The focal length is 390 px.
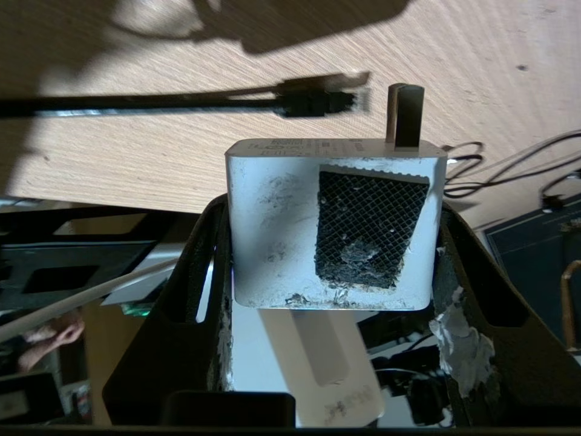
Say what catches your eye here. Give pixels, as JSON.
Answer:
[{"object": "adapter", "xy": [331, 224]}]

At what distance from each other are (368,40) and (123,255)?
0.979 feet

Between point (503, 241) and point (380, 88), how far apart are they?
67.5 cm

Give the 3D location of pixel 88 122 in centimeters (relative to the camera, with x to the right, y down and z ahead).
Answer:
(-8.3, -3.9, 16.3)

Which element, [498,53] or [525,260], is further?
[525,260]

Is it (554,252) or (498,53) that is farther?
(554,252)

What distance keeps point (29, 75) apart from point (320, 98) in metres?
0.110

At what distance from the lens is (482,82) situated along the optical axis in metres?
0.214

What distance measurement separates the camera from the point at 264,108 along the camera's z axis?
7.06 inches

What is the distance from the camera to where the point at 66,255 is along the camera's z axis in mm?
334

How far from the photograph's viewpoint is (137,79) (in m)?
0.146

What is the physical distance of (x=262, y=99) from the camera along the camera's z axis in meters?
0.175

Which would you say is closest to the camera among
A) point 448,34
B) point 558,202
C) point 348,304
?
point 348,304

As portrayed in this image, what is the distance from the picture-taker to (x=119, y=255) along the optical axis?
0.362 metres

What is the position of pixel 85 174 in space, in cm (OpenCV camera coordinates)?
(-10.4, -2.2, 20.2)

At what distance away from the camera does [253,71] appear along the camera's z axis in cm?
15.7

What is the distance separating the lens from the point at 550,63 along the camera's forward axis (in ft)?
0.714

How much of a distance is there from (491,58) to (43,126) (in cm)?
20.6
